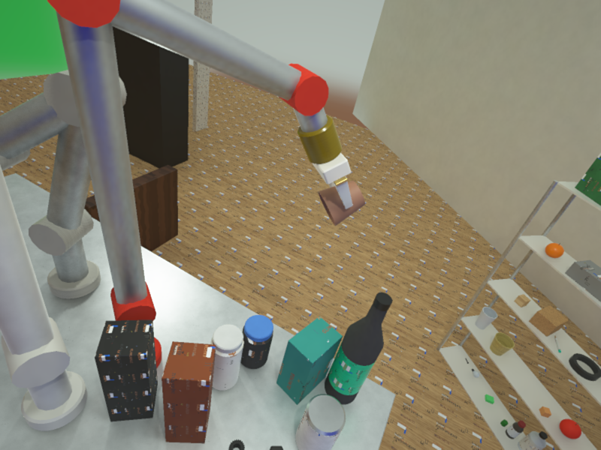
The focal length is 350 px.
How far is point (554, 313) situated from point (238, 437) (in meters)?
1.468

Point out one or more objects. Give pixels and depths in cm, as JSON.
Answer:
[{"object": "can", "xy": [320, 424], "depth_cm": 61.3}, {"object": "box", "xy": [308, 359], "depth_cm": 65.9}, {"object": "cup", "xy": [338, 204], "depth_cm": 73.7}, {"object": "jar", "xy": [256, 341], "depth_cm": 72.9}]

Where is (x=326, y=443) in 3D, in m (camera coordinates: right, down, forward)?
(0.046, 0.389, 0.621)

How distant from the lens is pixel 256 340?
72.8 centimetres

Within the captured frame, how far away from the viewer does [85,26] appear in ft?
1.157

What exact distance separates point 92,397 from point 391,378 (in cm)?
151.1

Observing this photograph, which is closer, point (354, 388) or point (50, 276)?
point (354, 388)

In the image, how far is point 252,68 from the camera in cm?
50.2

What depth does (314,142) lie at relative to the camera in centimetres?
63.9

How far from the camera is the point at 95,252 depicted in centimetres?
98.0

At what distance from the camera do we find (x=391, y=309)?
2218 mm

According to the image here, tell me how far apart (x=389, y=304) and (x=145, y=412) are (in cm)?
49.5

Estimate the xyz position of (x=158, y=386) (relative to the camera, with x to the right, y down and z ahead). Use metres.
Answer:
(-0.291, 0.333, 0.719)

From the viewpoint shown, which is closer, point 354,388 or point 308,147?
point 308,147

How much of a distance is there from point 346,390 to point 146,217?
66.48 inches

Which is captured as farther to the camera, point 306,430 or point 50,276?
point 50,276

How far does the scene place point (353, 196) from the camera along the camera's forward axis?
743 mm

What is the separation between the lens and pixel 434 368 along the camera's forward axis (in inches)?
75.53
